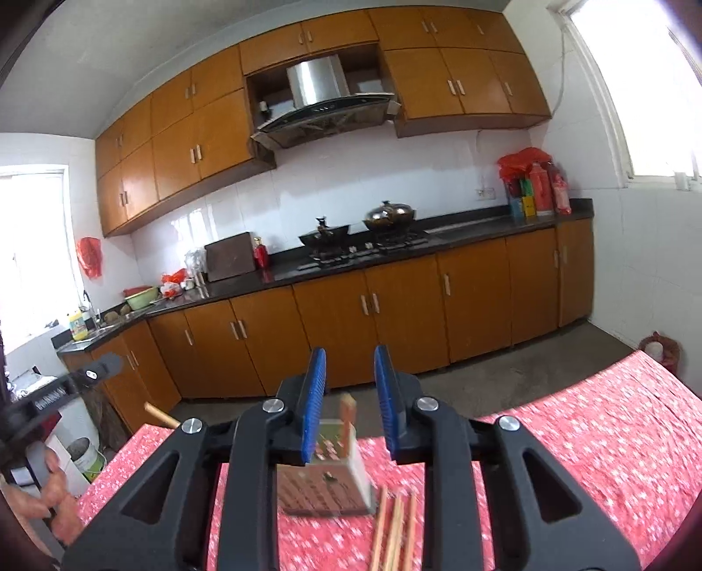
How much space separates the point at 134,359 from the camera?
122.3 centimetres

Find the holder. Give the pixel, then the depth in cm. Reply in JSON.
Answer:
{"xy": [324, 478], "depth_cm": 22.2}

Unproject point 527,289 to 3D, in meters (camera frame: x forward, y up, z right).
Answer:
(1.261, -0.023, 0.968)

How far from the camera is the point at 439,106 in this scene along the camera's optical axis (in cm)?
122.7

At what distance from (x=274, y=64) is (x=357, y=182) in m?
0.981

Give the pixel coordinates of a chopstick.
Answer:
(347, 417)

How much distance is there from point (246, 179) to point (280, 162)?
273 millimetres

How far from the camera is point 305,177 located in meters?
1.701

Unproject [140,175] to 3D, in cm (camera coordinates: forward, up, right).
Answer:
(137.6, 78.2, -149.7)

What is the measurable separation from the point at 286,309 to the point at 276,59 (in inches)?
59.80

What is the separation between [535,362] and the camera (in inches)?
47.44

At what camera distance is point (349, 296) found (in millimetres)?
1310

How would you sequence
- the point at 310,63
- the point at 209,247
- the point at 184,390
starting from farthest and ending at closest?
the point at 209,247 → the point at 184,390 → the point at 310,63

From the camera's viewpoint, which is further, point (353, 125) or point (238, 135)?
point (353, 125)

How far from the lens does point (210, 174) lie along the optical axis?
1.374m

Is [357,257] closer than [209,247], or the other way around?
[357,257]

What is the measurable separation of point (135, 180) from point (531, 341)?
9.520 feet

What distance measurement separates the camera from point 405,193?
66.75 inches

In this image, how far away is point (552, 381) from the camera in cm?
102.0
